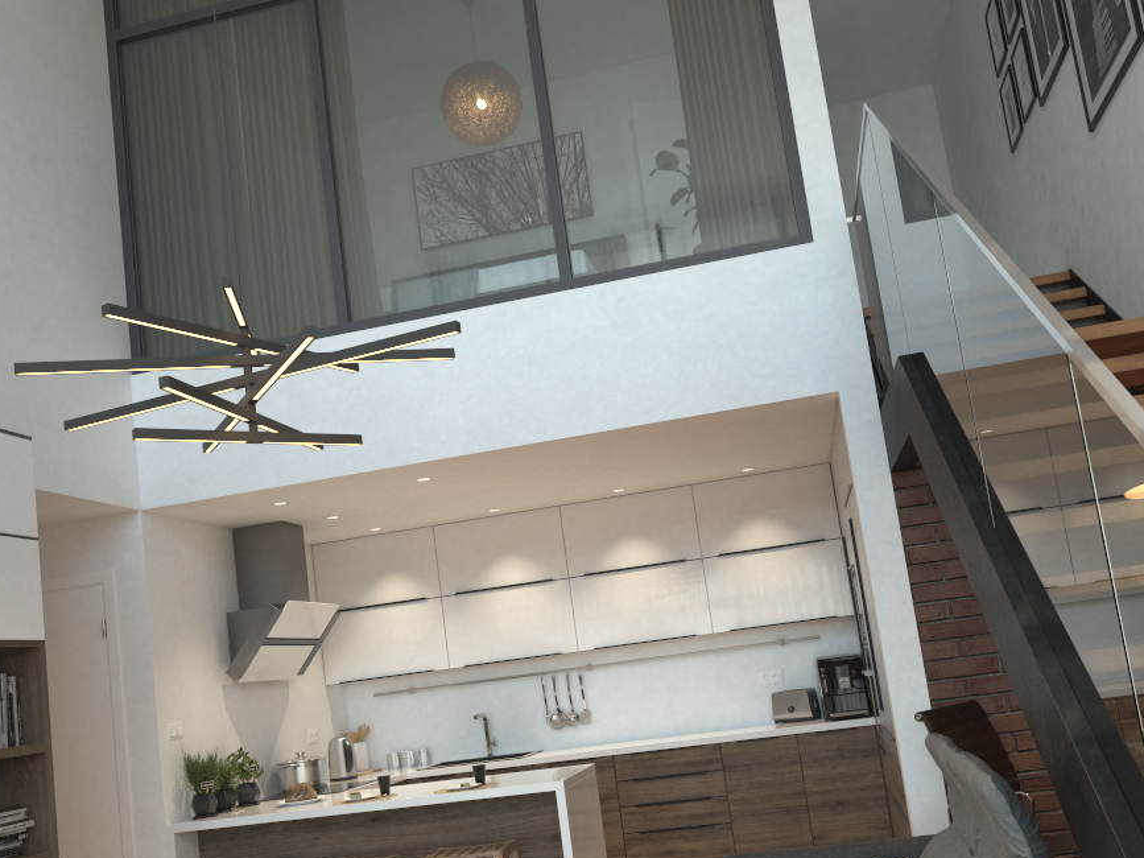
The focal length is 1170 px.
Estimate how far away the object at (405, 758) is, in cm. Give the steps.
Edge pixels: (387, 764), (429, 759)
True size ≈ 28.8 cm
Size in pixels = √((429 − 387)² + (764 − 759)²) = 42 px
Depth = focal length × true size ÷ size in pixels = 1170 × 28.8 ÷ 42 = 802.3 cm
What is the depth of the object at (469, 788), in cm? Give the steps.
Edge pixels: (435, 791), (497, 785)
True size ≈ 29.7 cm
Size in pixels = √((497 − 435)² + (791 − 785)²) = 62 px
Depth = focal length × true size ÷ size in pixels = 1170 × 29.7 ÷ 62 = 560.5 cm
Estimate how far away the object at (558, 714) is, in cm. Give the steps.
Edge pixels: (567, 671), (575, 725)
True size ≈ 35.8 cm
Size in pixels = √((575 − 567)² + (725 − 671)²) = 55 px
Depth = focal length × true size ÷ size in pixels = 1170 × 35.8 ÷ 55 = 761.6 cm
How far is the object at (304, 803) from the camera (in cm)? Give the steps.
Edge pixels: (276, 808), (331, 799)
True size ≈ 28.1 cm
Size in pixels = √((331 − 276)² + (808 − 799)²) = 56 px
Depth = focal length × true size ÷ size in pixels = 1170 × 28.1 ÷ 56 = 587.1 cm
